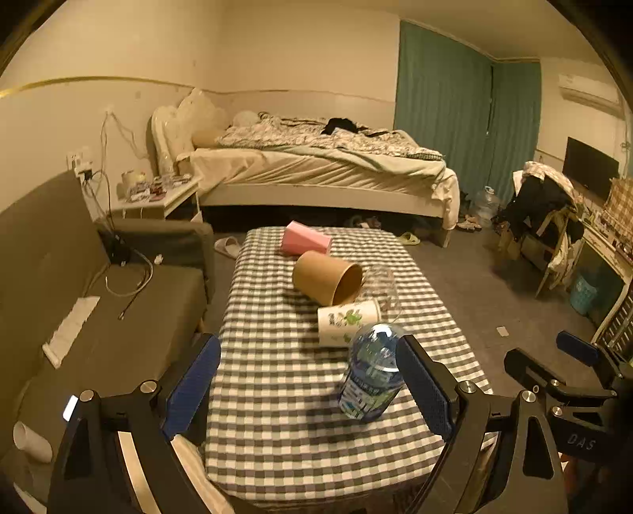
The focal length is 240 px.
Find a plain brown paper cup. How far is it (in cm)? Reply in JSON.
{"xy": [326, 277], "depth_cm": 35.4}
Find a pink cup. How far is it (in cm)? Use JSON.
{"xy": [306, 241], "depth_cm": 49.4}
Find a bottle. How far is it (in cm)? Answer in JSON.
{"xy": [373, 376], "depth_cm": 19.4}
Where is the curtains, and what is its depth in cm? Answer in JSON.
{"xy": [467, 107], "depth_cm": 225.4}
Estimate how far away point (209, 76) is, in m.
1.78
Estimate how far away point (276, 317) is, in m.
0.37
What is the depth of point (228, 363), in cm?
29.7
